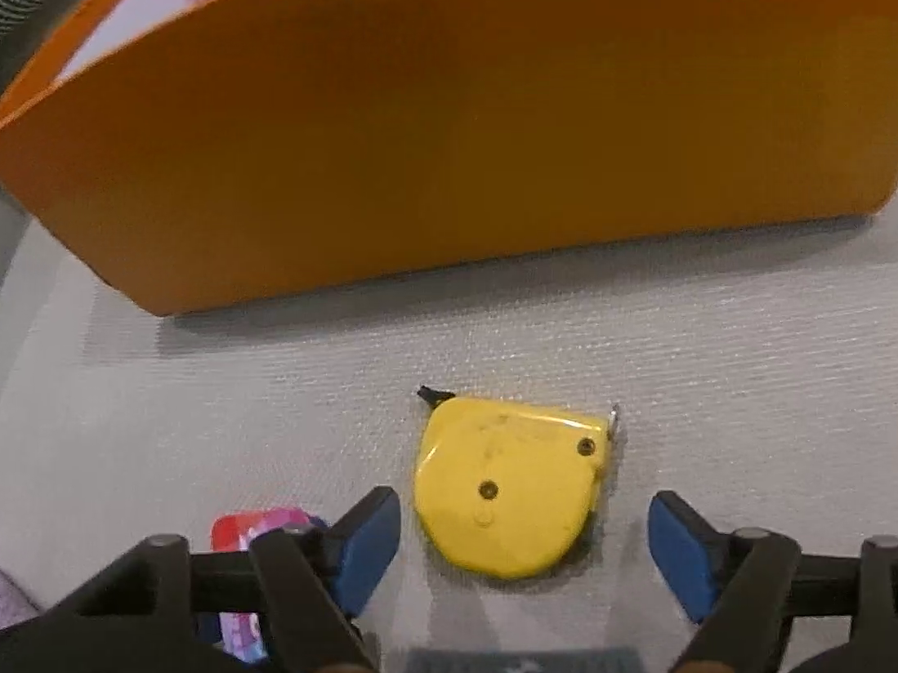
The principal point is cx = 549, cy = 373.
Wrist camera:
[request] Compute the position of the yellow tape measure relative to the camera in centimeters. Axis convention: x right, y down, z forward.
[reply] (-0.6, 3.0, 14.4)
